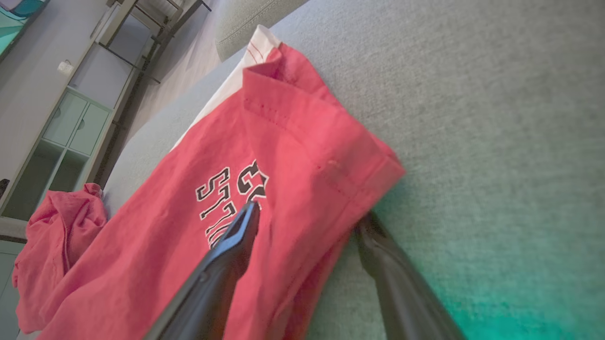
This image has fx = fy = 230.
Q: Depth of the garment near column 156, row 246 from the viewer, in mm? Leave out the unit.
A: 138
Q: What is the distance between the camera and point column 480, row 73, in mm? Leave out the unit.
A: 82
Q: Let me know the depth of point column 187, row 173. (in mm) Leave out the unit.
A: 147
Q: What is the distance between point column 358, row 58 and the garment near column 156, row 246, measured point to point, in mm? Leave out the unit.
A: 158
